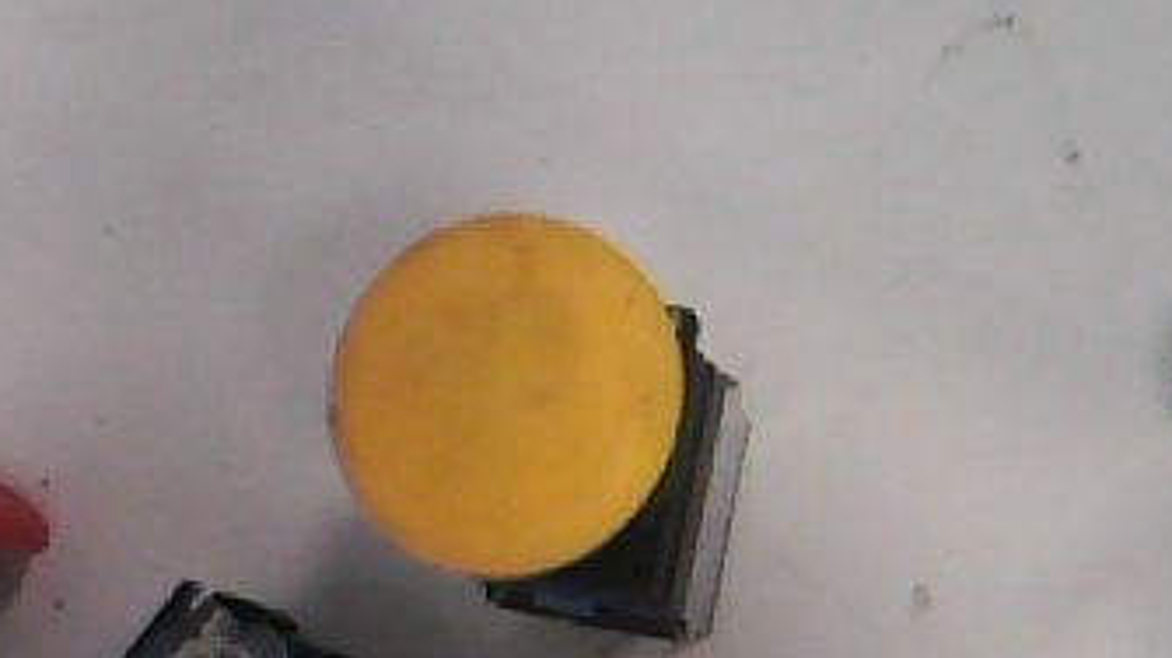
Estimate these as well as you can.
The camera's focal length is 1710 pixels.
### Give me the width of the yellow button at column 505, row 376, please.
Just about 0.038 meters.

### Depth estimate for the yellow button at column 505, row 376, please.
It's roughly 0.178 meters from the lens.

